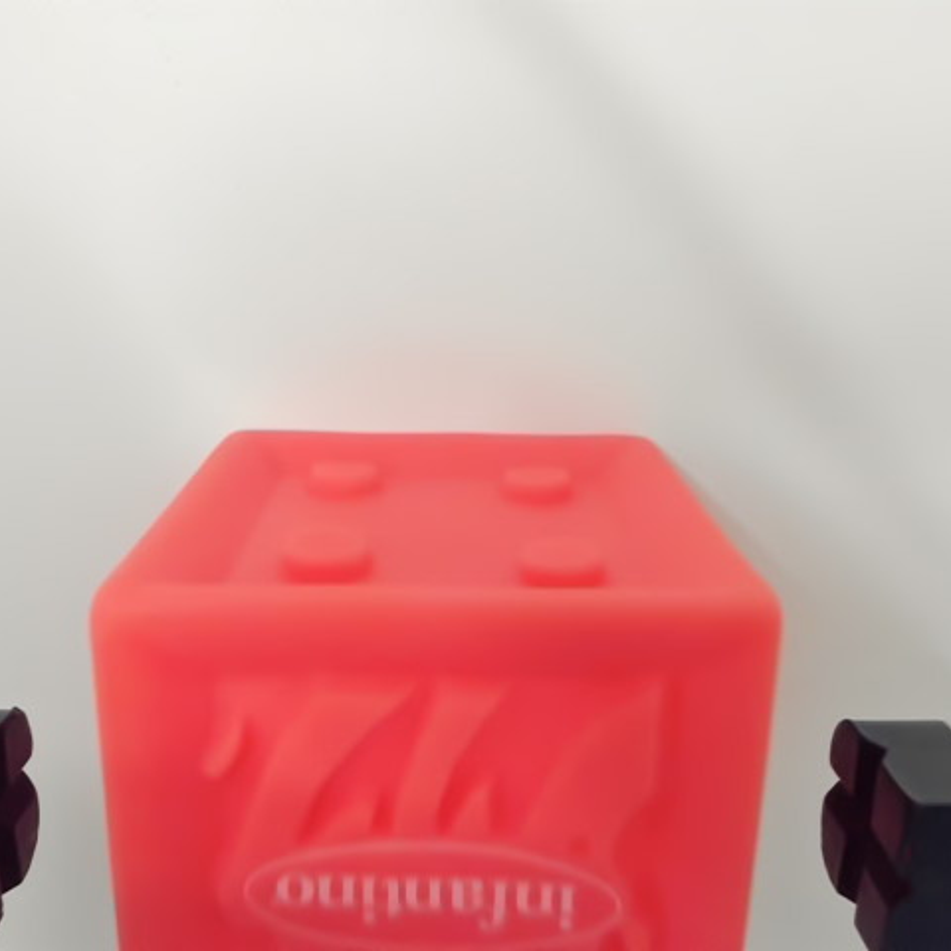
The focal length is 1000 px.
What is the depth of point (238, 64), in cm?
11.0
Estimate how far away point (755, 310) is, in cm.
11.8
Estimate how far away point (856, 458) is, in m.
0.124
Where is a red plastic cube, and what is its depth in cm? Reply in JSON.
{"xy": [438, 688], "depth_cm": 8.0}
